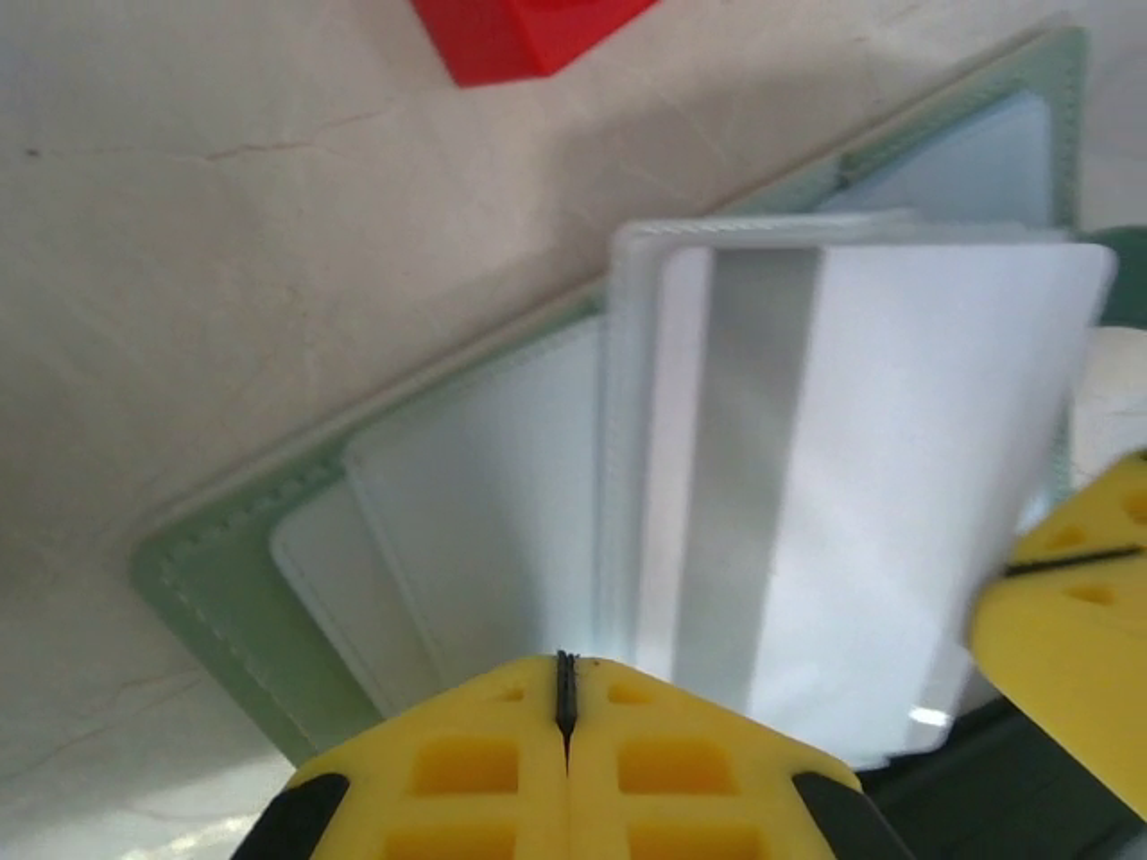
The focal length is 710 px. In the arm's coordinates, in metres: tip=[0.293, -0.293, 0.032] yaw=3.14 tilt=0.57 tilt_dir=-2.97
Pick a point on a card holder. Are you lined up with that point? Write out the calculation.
Card holder: at (432, 520)
Spot straight below the gripper: (528, 654)
Offset right in the image: about -0.012 m
Offset up in the image: about 0.025 m
Image right, in the arm's axes = (cos(yaw), sin(yaw)) = (cos(3.14), sin(3.14)) = (-1.000, 0.002)
Image up, in the arm's axes = (-sin(yaw), cos(yaw)) = (-0.002, -1.000)
Move = offset right * image right + offset up * image up = -0.012 * (-1.000, 0.002) + 0.025 * (-0.002, -1.000) = (0.012, -0.025) m
New position = tip + move = (0.293, -0.293) + (0.012, -0.025) = (0.305, -0.318) m
Length of the move = sqrt(0.012^2 + (-0.025)^2) = 0.028 m
Lined up (within 0.02 m)? 0.028 >= 0.02, so no
